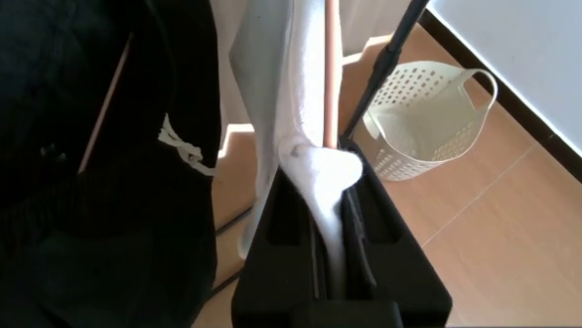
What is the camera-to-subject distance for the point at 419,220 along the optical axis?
1.28 metres

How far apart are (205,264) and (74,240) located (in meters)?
0.25

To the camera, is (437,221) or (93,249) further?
(437,221)

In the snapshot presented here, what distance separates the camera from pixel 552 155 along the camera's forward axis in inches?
54.89

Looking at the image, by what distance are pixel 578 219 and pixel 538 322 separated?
46.7 cm

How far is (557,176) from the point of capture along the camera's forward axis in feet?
4.43

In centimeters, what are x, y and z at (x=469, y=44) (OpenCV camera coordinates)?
(87.3, -58.7, 155.1)

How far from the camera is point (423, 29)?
165.1 centimetres

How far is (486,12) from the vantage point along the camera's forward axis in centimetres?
141.1

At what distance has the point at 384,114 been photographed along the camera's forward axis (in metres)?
1.38

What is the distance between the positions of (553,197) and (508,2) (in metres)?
0.84

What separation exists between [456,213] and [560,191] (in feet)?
1.55

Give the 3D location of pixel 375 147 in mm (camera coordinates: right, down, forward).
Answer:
(302, -59, 1144)

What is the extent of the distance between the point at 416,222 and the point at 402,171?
0.23 metres

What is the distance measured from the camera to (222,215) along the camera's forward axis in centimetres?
126.8

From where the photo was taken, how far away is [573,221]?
127.0cm

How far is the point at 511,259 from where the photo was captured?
3.975 feet

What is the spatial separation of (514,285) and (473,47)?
1.09 metres

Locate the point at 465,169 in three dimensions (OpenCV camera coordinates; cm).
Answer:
(74.9, 2.3, 136.8)

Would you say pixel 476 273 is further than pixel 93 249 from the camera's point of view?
Yes
